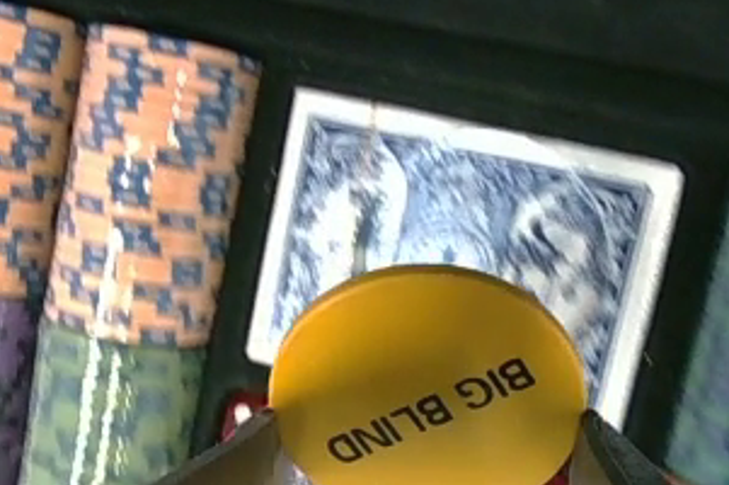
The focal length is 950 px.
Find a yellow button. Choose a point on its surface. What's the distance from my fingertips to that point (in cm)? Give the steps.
Where the fingertips would meet: at (430, 445), depth ~ 14.9 cm
Yellow button: at (429, 391), depth ~ 13.8 cm
Forward = object depth - fingertip depth = 13.8 - 14.9 = -1.1 cm
Right of the fingertips ~ 0.0 cm
Down from the fingertips ~ -0.9 cm
Distance = sqrt(forward**2 + right**2 + down**2) = sqrt((-1.1)**2 + 0.0**2 + (-0.9)**2) = 1.4 cm
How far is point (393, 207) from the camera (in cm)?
21.6
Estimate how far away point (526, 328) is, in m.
0.133
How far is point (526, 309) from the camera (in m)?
0.131
